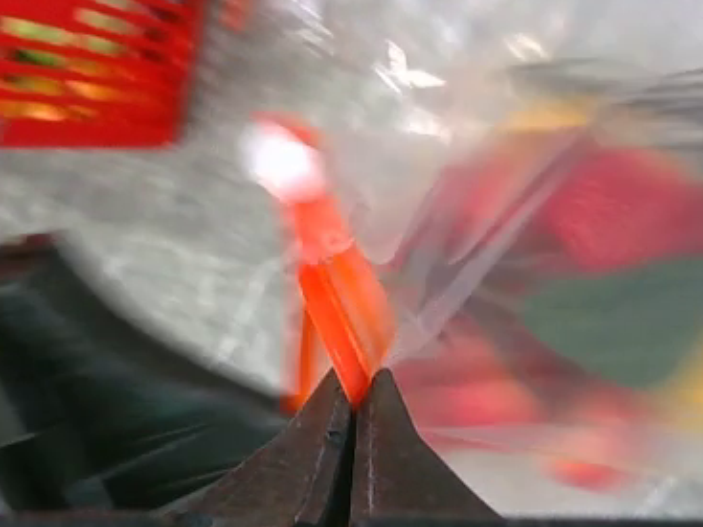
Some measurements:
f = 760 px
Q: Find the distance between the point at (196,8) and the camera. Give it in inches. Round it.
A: 22 inches.
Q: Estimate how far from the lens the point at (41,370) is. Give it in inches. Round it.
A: 10 inches.
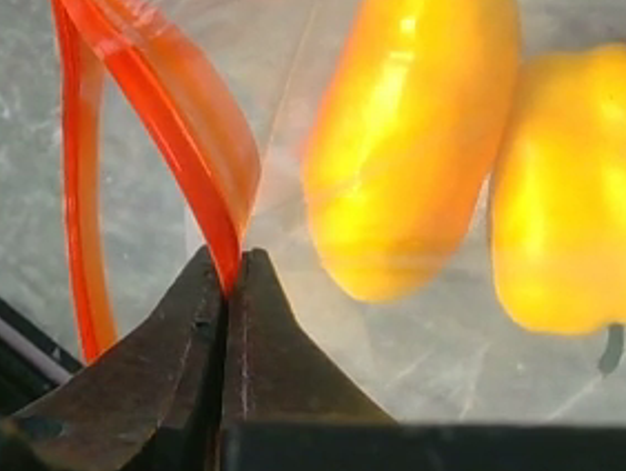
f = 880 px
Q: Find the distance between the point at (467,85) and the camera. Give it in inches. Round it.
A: 9 inches.
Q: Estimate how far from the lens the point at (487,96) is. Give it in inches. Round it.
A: 10 inches.
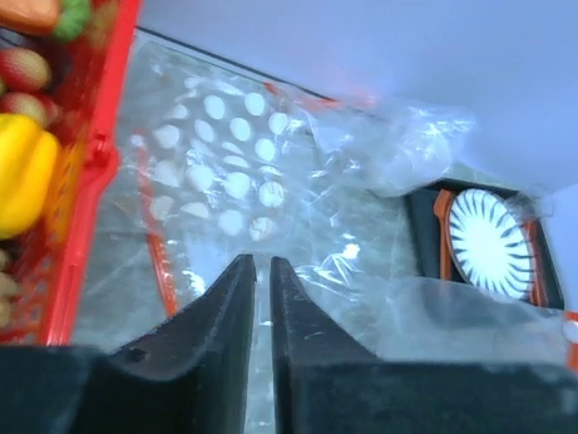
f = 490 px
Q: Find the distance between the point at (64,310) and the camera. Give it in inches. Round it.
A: 10 inches.
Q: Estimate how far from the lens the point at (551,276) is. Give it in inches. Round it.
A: 35 inches.
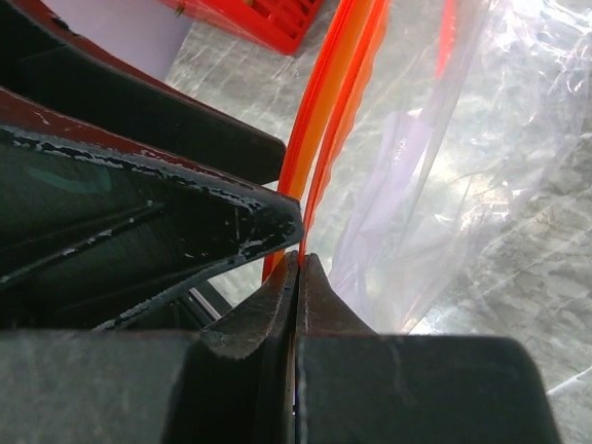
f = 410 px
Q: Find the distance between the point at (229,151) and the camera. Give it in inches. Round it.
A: 5 inches.
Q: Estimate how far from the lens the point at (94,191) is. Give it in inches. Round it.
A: 4 inches.
